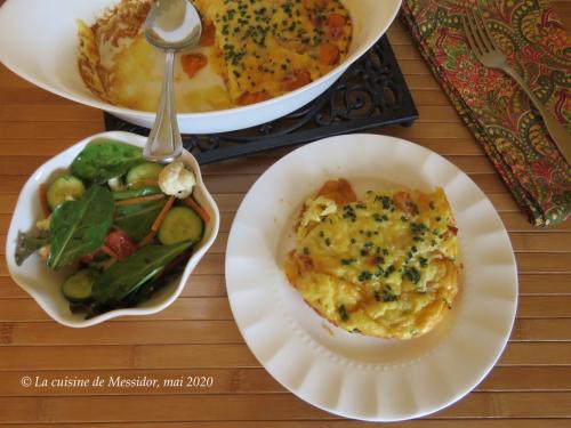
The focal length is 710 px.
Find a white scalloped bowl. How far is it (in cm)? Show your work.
Pixel: (51, 279)
Opposite edges: (6, 258), (218, 221)
Apparent size = √((218 − 6)² + (258 − 221)²) = 215 px
Actual size ≈ 15.1 cm
Distance from the camera = focal length × actual size ÷ apparent size = 710 × 15.1 ÷ 215 = 49.9 cm
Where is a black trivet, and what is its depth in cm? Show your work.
Pixel: (319, 116)
Opposite edges: (106, 128), (405, 87)
Apparent size = √((405 − 106)² + (128 − 87)²) = 302 px
Actual size ≈ 26.5 cm
Distance from the camera = focal length × actual size ÷ apparent size = 710 × 26.5 ÷ 302 = 62.3 cm
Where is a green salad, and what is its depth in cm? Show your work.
Pixel: (115, 227)
Opposite edges: (19, 264), (191, 172)
Apparent size = √((191 − 19)² + (264 − 172)²) = 195 px
Actual size ≈ 14.0 cm
Distance from the camera = focal length × actual size ÷ apparent size = 710 × 14.0 ÷ 195 = 51.0 cm
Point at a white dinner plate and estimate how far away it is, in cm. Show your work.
Pixel: (361, 356)
Opposite edges: (247, 194), (484, 374)
Apparent size = √((484 − 247)² + (374 − 194)²) = 298 px
Actual size ≈ 22.9 cm
Distance from the camera = focal length × actual size ÷ apparent size = 710 × 22.9 ÷ 298 = 54.6 cm
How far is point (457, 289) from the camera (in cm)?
55.2
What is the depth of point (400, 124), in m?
0.636
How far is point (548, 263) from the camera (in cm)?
59.3
